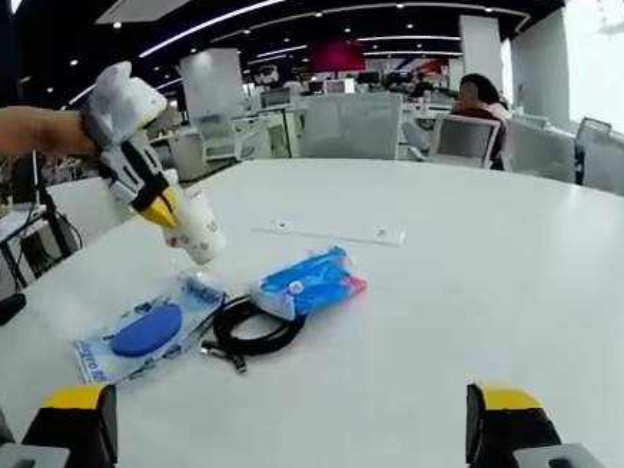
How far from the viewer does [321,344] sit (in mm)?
328

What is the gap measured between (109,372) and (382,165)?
97.5 centimetres

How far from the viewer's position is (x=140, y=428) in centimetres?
22.2

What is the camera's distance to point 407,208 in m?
0.657

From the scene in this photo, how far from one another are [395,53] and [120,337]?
6.822 metres

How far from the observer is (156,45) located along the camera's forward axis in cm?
424.1

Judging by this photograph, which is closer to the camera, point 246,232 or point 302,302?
point 302,302

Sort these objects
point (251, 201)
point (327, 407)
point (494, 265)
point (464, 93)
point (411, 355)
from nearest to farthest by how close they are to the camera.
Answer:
1. point (327, 407)
2. point (411, 355)
3. point (494, 265)
4. point (251, 201)
5. point (464, 93)

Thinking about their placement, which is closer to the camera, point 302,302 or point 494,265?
point 302,302

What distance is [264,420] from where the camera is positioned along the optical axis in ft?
0.790

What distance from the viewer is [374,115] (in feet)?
3.822

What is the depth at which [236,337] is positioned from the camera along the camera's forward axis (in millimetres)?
345

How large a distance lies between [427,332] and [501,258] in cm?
23.4

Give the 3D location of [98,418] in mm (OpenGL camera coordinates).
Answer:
(-64, -55, -62)

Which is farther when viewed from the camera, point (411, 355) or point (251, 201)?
point (251, 201)

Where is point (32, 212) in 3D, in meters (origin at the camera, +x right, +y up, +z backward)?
(-0.748, 0.076, -0.555)

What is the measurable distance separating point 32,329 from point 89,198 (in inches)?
74.30

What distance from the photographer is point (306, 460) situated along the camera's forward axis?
20.1 cm

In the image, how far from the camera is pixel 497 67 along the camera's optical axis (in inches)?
164.13

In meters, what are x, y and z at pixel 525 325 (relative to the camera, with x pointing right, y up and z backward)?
(0.277, -0.110, -0.304)

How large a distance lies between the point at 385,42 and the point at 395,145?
5.820m

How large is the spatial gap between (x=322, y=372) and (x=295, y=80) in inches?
176.02

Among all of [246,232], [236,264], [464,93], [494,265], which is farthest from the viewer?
[464,93]
